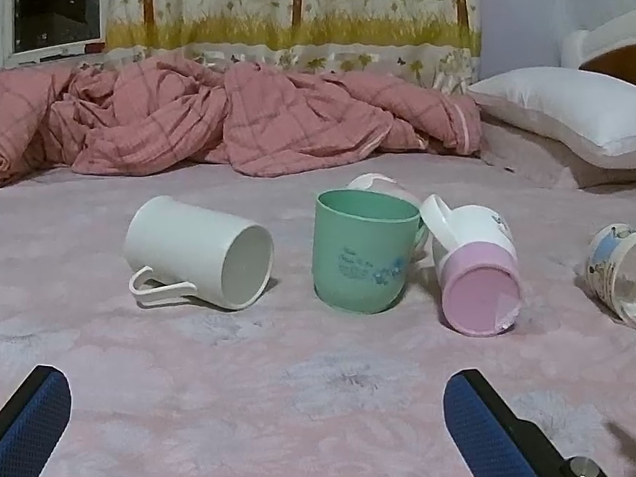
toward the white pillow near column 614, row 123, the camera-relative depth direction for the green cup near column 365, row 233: farther
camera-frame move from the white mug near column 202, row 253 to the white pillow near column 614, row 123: 76 cm right, 25 cm up and 30 cm forward
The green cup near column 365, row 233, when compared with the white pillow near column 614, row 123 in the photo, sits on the left.
